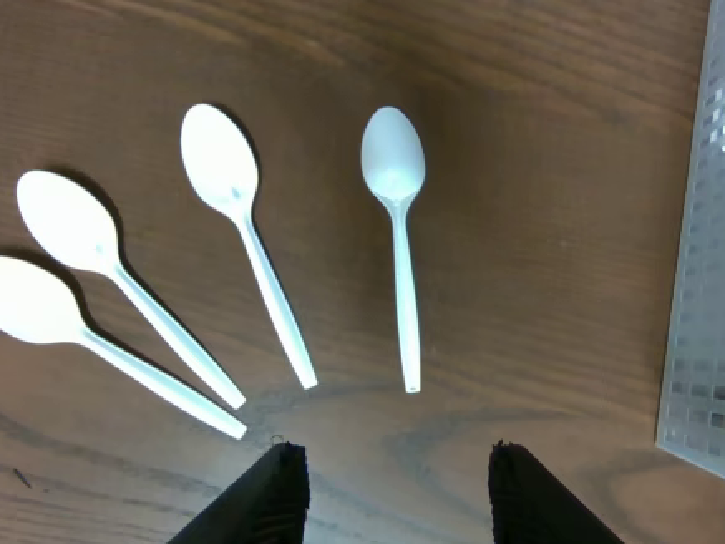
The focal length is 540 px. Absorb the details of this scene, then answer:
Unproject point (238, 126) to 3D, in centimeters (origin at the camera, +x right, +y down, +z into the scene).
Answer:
(-7.3, -8.5, 32.3)

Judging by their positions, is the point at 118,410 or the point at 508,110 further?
the point at 508,110

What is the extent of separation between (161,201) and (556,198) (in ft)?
0.76

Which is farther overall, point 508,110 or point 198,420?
point 508,110

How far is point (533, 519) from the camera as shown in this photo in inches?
2.62

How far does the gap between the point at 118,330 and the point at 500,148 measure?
245 millimetres

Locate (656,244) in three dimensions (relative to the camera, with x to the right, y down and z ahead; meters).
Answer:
(0.181, -0.017, 0.321)

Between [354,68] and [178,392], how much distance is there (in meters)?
0.21

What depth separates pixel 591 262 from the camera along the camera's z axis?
1.043 feet

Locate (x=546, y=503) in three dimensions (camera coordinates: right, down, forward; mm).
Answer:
(24, 30, 68)

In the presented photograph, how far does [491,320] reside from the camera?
31.1 centimetres

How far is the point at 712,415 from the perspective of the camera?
0.26 metres

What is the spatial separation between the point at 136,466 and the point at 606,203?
31.1 cm

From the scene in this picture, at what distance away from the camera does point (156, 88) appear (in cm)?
32.4

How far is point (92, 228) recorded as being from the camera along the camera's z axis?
1.004ft

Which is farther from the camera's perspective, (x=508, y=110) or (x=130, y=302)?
(x=508, y=110)

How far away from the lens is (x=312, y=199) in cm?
31.8

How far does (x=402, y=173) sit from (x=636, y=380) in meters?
0.18

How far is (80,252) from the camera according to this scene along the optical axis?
305 mm

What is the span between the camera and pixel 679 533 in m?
0.30

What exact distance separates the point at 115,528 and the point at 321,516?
0.359 ft
